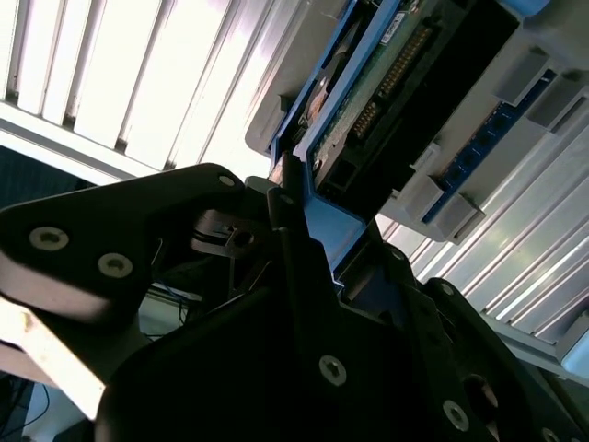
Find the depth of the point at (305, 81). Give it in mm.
Maybe 258 mm.
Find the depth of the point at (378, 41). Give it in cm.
Its depth is about 13.3 cm.
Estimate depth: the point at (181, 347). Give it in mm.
It's 65 mm away.
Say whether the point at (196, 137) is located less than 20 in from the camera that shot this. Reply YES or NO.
YES.
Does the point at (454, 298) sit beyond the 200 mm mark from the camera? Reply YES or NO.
NO.
